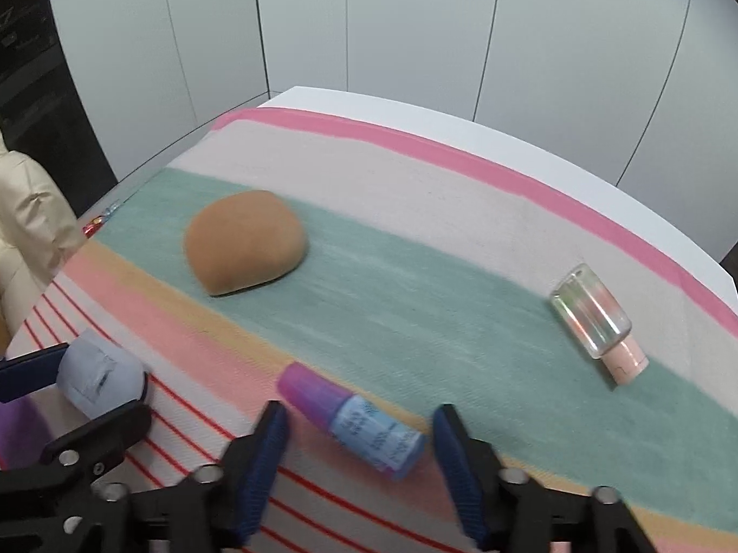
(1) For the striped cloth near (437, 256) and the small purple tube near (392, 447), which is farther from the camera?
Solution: The striped cloth, by depth.
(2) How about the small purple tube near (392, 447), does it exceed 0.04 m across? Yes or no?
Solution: No.
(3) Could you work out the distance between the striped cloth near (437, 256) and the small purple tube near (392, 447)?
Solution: Looks like 0.103 m.
